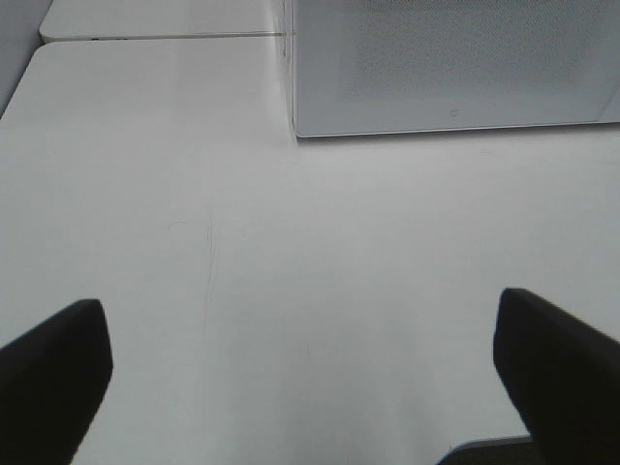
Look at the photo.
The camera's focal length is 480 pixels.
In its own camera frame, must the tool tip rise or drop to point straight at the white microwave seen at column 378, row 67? Up
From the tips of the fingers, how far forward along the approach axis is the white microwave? 14.7 inches
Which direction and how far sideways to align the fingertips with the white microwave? Right by 2.8 inches
